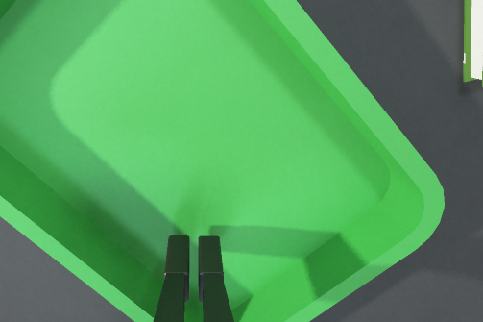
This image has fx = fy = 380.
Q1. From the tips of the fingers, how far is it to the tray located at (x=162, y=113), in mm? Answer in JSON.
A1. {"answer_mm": 59}

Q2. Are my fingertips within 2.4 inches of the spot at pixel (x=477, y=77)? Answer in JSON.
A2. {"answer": false}

